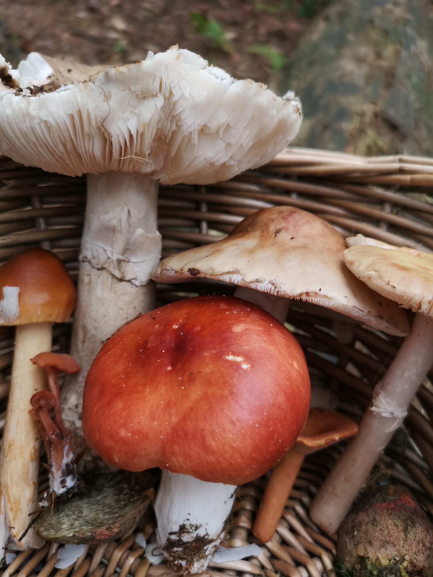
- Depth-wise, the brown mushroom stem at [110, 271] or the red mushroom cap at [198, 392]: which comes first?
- The red mushroom cap
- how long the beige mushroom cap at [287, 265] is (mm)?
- About 87mm
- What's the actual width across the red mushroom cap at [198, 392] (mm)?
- About 72mm
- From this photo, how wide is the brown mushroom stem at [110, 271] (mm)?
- About 31mm
